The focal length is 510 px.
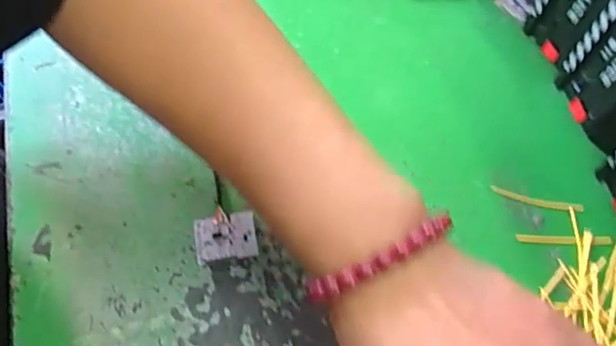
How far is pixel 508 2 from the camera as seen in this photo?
0.325 meters

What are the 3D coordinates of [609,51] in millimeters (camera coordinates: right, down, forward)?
(156, -63, 264)

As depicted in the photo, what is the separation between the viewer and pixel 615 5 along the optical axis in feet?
0.827

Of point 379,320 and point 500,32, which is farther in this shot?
point 500,32

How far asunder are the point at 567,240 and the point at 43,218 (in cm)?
29.0

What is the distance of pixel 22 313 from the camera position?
257 millimetres

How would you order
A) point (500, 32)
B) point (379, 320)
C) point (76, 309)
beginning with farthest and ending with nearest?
point (500, 32) > point (76, 309) > point (379, 320)

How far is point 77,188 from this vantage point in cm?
29.0

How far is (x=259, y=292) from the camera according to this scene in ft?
0.870

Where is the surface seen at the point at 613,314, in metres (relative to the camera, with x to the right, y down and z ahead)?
(0.160, 0.074, 0.266)

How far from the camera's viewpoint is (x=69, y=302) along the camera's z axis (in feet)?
0.850

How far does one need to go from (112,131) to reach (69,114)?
0.030 metres

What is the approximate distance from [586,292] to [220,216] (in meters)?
0.200

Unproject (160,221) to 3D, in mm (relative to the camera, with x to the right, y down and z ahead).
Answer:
(-81, 27, 281)

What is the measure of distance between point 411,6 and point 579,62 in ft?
0.389

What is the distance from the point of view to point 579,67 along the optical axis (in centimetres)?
28.8

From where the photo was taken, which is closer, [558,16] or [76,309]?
[76,309]

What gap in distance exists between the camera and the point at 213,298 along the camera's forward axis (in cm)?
26.4

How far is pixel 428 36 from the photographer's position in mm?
346

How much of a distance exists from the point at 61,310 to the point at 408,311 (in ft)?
0.580

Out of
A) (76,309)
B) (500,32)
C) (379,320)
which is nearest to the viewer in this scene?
(379,320)

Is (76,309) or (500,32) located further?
(500,32)
